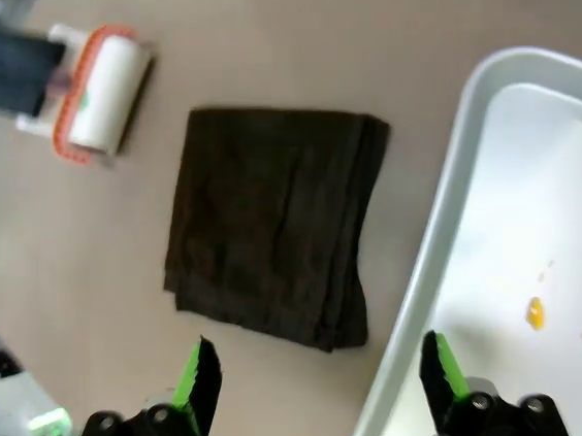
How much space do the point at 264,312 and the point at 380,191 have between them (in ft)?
0.371

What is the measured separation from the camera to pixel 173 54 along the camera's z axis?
1.100 ft

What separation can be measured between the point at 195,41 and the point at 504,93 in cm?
27.1

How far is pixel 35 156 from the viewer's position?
0.432 metres

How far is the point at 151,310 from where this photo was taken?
0.312 meters

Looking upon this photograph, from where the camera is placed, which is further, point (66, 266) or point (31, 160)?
point (31, 160)

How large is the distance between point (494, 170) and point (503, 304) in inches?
3.27

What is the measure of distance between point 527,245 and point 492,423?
0.507ft

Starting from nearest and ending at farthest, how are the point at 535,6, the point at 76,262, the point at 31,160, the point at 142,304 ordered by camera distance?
the point at 535,6, the point at 142,304, the point at 76,262, the point at 31,160

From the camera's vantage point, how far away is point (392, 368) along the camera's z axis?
20.1 cm

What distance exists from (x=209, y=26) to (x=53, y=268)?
0.324 meters

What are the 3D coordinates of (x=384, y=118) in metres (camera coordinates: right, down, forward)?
(0.063, -0.068, 0.243)

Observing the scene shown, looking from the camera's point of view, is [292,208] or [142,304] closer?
[292,208]

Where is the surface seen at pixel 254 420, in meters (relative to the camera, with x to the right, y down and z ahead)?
(-0.030, 0.155, 0.260)

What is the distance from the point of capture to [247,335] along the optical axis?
0.269m

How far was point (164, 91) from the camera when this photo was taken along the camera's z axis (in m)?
0.333

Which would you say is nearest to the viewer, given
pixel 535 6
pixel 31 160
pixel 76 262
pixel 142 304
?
pixel 535 6

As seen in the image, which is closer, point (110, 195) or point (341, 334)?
point (341, 334)

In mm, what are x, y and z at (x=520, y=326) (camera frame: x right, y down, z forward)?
(139, 65, 192)

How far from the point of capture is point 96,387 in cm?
34.2

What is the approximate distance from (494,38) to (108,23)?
0.434 metres

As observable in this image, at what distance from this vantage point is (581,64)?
0.166 meters

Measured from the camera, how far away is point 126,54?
1.039 ft
